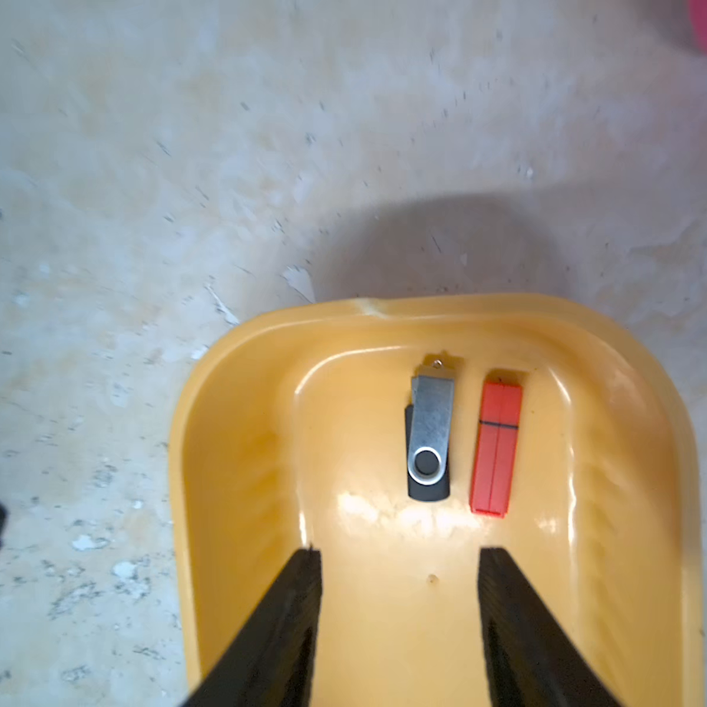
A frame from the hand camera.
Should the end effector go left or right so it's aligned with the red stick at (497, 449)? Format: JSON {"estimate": "right"}
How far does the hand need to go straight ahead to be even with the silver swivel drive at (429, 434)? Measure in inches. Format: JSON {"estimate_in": 2.9}
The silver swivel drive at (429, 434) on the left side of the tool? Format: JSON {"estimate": false}
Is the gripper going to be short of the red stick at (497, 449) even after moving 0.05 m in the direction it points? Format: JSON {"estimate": true}
